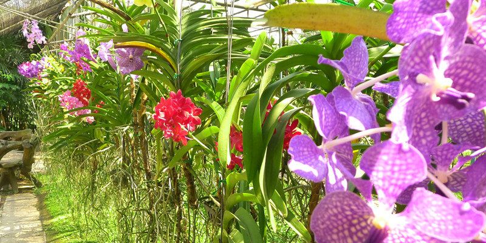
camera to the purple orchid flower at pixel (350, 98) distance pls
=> 21.0in
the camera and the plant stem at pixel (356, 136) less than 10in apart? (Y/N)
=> N
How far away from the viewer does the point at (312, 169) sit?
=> 20.6in
